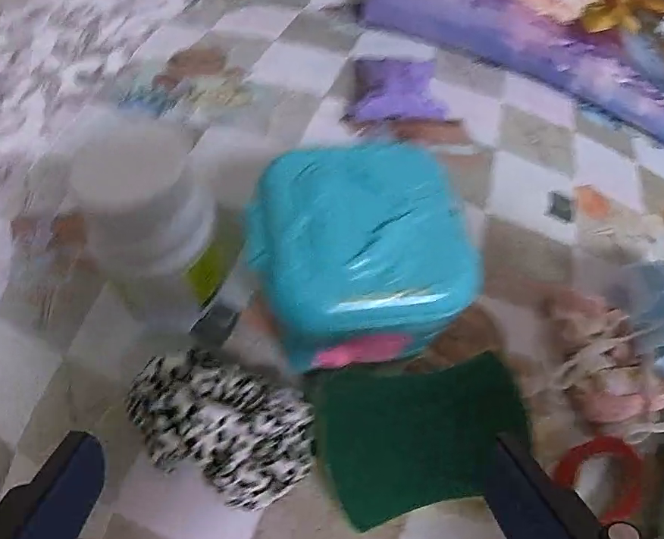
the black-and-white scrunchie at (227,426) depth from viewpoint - 18 centimetres
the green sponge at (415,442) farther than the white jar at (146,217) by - 3 centimetres
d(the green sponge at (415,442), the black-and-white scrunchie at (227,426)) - 8 centimetres
